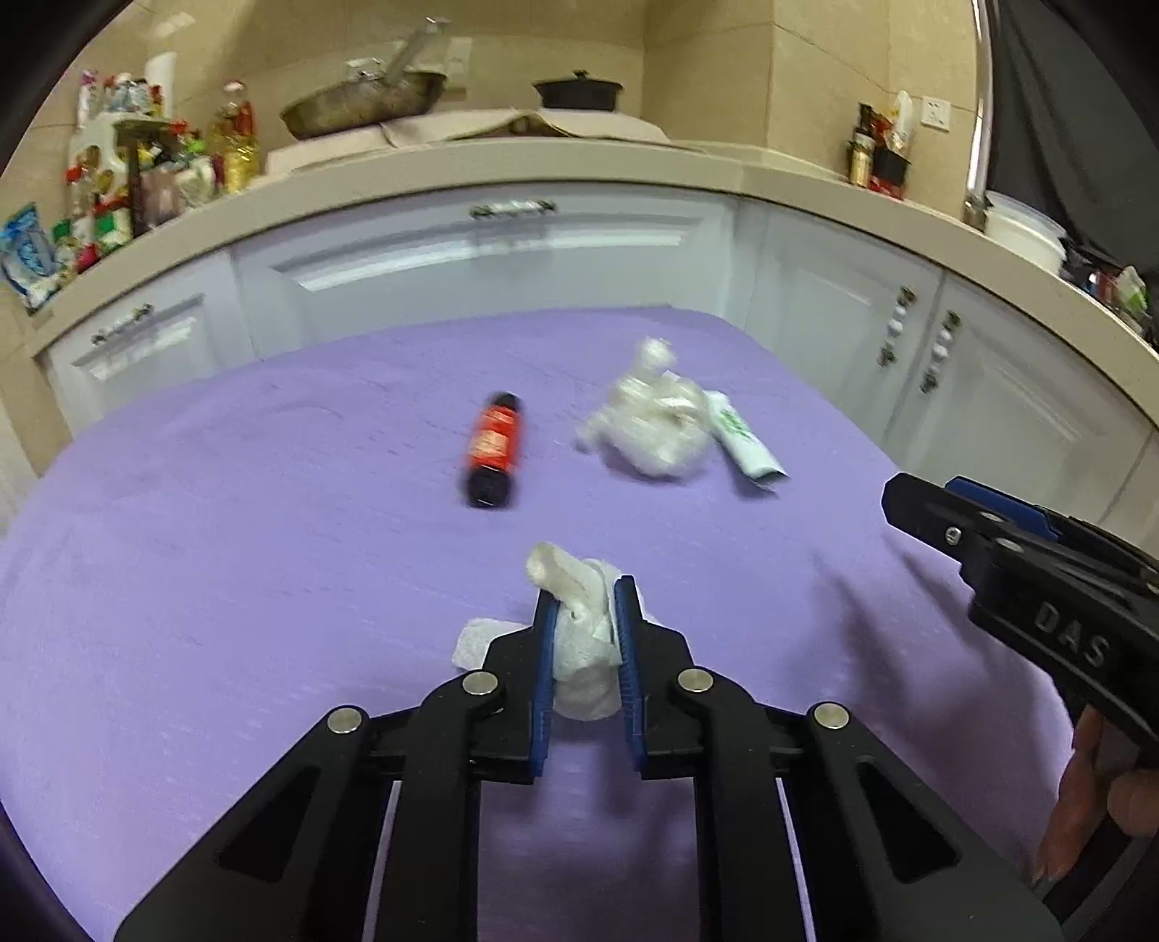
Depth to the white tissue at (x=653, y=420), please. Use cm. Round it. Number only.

20

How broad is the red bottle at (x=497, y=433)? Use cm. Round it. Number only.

2

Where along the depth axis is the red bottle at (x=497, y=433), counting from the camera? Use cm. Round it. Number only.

20

